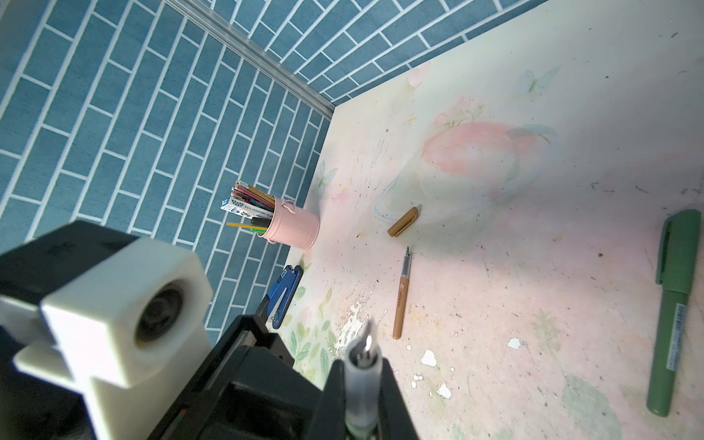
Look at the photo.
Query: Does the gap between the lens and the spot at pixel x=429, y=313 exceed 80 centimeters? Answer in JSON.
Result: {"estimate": false}
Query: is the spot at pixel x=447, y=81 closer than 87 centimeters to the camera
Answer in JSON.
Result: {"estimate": true}
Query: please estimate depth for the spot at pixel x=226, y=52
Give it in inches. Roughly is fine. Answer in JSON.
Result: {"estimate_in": 23}
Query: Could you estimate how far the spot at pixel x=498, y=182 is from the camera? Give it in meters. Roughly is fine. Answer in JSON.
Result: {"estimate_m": 0.30}
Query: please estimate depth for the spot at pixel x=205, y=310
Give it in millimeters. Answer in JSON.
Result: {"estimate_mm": 80}
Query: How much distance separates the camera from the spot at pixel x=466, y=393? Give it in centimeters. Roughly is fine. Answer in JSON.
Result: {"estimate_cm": 27}
